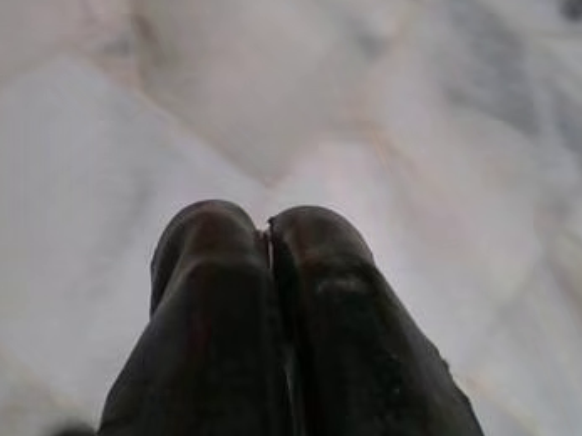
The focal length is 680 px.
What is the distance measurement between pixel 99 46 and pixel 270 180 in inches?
8.65

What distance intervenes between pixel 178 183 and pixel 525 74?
1.397 feet

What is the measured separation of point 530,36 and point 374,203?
11.78 inches

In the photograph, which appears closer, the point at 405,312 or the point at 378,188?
the point at 405,312

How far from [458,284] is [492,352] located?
7.7cm

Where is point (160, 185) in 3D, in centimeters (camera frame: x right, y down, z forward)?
(-13.1, -3.2, 66.0)

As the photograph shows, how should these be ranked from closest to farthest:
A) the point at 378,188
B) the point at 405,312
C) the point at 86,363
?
the point at 405,312
the point at 86,363
the point at 378,188

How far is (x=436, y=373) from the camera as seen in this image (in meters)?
0.067

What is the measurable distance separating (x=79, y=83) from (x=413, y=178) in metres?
0.357

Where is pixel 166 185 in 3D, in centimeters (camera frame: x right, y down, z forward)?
(-12.4, -3.2, 66.1)

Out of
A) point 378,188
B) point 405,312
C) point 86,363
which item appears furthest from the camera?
point 378,188

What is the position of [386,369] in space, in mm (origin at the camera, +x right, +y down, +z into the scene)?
(8, 14, 64)

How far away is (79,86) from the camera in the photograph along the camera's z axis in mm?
651

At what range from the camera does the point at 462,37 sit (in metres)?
0.793

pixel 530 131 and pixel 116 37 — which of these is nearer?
pixel 116 37

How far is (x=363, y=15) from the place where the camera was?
29.83 inches

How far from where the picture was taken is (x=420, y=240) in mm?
720

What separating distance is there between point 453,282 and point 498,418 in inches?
5.57

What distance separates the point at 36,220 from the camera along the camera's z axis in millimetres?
625

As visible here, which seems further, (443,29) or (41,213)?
(443,29)

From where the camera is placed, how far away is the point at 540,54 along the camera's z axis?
2.695 feet

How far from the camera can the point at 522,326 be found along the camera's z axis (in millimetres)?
739

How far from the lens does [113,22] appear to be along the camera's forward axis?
0.667 meters
